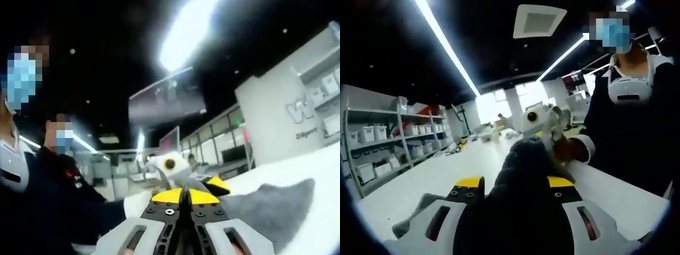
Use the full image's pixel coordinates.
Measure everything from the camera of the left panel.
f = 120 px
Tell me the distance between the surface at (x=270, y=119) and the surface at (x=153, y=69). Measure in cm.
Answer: about 264.5cm
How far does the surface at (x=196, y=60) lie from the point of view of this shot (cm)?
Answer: about 214.4cm
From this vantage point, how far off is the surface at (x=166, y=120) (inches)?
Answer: about 30.2in
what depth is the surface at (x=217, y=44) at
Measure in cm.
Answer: about 175.8cm
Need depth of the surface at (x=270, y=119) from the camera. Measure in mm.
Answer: about 1951mm
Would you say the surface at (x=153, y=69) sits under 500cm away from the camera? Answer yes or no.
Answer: yes
